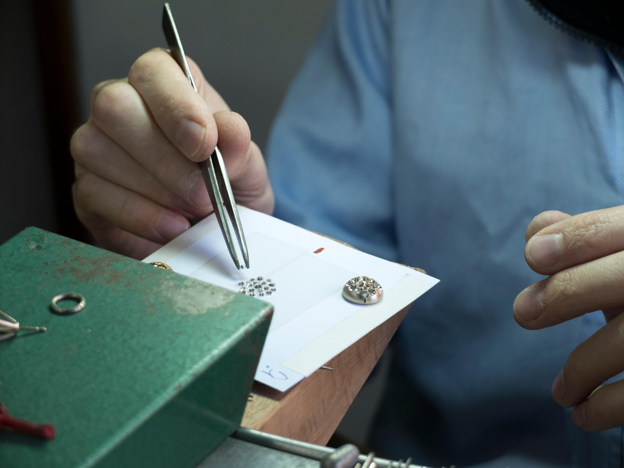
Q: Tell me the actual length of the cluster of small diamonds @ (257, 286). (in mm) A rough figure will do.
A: 17
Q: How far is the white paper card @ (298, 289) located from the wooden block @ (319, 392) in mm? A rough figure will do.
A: 57
